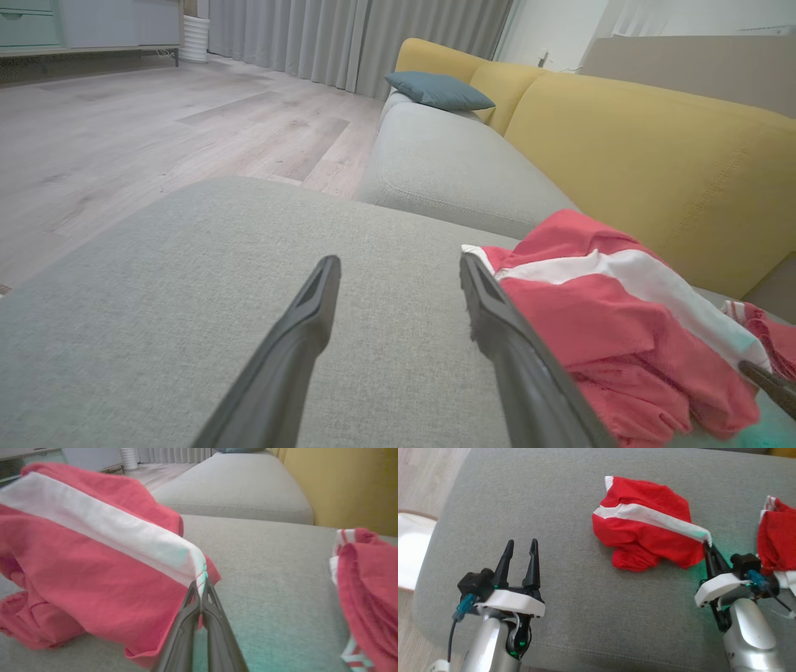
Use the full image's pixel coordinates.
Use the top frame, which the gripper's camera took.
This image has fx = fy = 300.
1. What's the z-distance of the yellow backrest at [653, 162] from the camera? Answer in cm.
Depth: 65 cm.
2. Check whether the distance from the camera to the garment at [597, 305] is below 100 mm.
Nope.
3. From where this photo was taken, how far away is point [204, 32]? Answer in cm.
Looks like 258 cm.
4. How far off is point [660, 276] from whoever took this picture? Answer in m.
I'd say 0.19 m.
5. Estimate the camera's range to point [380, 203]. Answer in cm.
Roughly 62 cm.
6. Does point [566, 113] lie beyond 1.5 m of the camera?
Nope.
